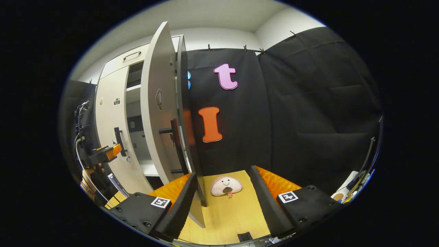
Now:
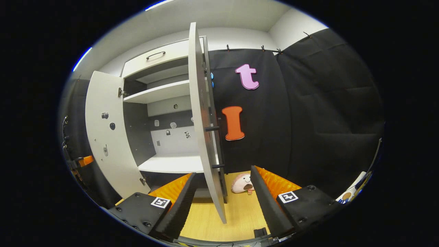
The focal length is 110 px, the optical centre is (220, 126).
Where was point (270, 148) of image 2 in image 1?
[249, 149]
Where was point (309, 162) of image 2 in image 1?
[291, 163]
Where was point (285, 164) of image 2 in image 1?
[267, 165]
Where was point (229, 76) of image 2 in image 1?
[207, 76]
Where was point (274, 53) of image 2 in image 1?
[256, 53]
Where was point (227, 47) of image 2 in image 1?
[208, 47]
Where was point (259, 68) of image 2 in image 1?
[239, 68]
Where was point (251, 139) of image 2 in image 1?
[229, 140]
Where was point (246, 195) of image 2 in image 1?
[226, 198]
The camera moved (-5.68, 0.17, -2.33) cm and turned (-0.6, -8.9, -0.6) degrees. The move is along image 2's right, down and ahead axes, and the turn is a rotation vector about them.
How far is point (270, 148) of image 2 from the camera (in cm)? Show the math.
Same point in image 1: (249, 149)
Lens distortion: too large to triangulate
Depth ≈ 100.7 cm
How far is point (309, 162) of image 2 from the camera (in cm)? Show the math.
Same point in image 1: (291, 163)
Lens distortion: too large to triangulate
Depth ≈ 72.5 cm
